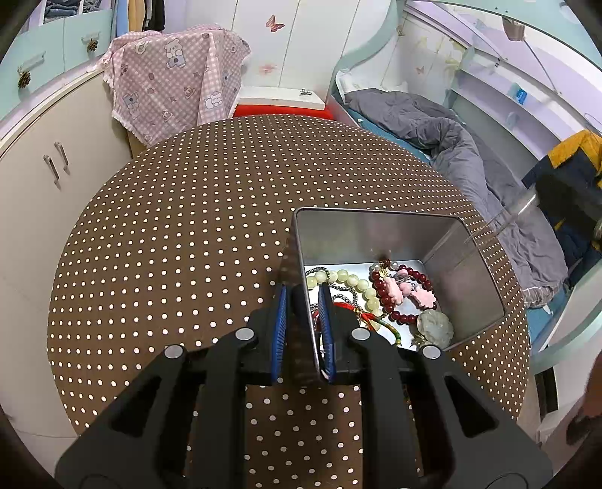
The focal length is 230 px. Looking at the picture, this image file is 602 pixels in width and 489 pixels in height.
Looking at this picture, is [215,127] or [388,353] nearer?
[388,353]

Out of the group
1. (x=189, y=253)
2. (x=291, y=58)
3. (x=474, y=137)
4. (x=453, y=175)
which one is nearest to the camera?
(x=189, y=253)

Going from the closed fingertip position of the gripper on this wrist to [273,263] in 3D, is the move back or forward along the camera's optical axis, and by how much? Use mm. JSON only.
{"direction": "forward", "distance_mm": 50}

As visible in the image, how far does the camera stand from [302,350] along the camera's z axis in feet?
0.328

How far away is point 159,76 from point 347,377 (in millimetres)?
1059

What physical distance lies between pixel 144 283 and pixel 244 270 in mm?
82

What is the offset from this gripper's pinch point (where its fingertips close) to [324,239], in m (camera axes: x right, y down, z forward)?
(0.015, -0.030, 0.029)

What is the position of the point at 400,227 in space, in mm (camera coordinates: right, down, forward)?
(72, -4, 162)

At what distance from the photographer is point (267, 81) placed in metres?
1.384

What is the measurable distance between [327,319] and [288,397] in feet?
0.252

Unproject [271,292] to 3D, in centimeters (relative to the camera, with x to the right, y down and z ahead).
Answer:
(-2.3, 4.4, 16.5)

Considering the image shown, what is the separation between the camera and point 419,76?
4.744 ft

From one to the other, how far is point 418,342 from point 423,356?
115 millimetres

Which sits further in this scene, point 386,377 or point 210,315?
point 210,315

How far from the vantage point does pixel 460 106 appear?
60.18 inches

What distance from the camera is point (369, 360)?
65 mm

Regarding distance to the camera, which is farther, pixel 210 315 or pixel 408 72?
pixel 408 72

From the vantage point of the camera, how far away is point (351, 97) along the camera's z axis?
4.161ft

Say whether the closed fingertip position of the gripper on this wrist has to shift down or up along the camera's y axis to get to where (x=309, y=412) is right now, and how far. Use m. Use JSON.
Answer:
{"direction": "down", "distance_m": 0.079}

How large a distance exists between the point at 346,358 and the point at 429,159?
1.284 metres

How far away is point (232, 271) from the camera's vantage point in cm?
16.9

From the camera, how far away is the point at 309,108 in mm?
1320

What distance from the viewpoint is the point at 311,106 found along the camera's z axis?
1319 millimetres

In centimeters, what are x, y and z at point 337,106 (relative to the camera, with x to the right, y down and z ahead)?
(23.5, -85.7, 140.2)

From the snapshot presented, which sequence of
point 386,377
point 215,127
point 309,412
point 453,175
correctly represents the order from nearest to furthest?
point 386,377, point 309,412, point 215,127, point 453,175

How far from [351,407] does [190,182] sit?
0.808 feet

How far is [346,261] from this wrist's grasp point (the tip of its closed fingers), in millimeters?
70
